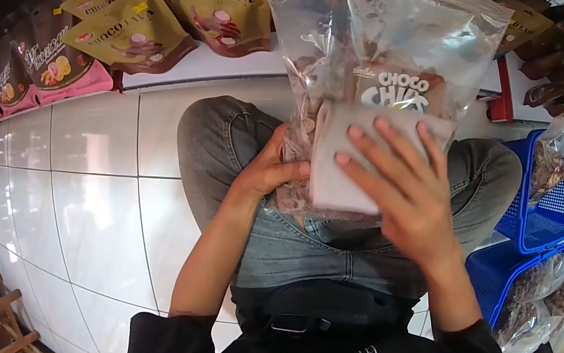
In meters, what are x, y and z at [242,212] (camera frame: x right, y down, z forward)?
(-0.058, 0.053, 0.371)

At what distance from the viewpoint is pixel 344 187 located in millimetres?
232

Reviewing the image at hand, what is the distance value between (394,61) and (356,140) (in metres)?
0.09

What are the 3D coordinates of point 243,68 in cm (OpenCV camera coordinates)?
(-7.3, -19.5, 44.0)

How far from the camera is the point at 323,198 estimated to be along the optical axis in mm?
231

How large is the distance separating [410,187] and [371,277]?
260mm

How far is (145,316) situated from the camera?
1.031ft

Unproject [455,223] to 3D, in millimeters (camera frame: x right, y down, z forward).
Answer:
(300, 88, 370)

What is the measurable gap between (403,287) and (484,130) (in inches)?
19.28

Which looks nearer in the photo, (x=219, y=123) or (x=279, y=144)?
(x=279, y=144)

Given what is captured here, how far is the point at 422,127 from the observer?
236 mm

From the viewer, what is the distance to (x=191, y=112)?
40.4cm

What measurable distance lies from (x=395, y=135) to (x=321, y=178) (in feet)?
0.27

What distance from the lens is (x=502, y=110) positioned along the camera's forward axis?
48.1 centimetres

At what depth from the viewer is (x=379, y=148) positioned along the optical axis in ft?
0.75

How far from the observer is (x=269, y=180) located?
0.32 m

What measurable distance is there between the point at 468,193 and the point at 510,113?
0.37 m

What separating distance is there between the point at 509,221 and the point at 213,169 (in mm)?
659

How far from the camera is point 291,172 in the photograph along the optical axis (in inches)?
11.65
